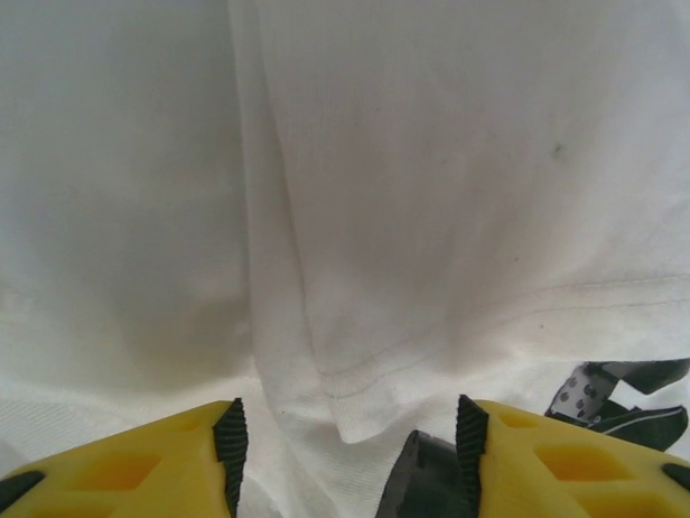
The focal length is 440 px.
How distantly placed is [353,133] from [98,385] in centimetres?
7.9

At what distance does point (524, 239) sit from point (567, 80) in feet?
0.10

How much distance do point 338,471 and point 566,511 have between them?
6.7 cm

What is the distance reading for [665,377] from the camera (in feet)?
0.46

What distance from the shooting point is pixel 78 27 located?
7.2 cm

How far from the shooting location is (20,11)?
0.07 m

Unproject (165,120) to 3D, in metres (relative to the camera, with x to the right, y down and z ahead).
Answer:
(-0.032, -0.025, 0.078)

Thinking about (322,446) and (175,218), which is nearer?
(175,218)

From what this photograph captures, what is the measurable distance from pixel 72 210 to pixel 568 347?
0.11m

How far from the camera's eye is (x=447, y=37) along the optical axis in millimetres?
75

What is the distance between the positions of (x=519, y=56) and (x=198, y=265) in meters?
0.07

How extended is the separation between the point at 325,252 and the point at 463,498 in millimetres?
79

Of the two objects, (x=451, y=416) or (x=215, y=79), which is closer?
(x=215, y=79)

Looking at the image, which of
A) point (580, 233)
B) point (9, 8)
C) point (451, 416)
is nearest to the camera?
point (9, 8)

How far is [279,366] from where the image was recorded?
9.7cm

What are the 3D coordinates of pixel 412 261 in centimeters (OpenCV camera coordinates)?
(1.4, 0.1, 9.0)

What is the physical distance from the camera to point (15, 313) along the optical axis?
0.09 metres

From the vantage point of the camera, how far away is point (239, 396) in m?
0.11

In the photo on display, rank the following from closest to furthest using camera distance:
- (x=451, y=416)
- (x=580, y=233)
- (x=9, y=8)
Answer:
(x=9, y=8) → (x=580, y=233) → (x=451, y=416)

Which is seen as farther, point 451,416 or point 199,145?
point 451,416

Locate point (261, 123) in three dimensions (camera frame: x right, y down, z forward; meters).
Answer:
(-0.015, -0.024, 0.078)

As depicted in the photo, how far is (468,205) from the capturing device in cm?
8.8

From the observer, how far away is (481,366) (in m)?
0.10
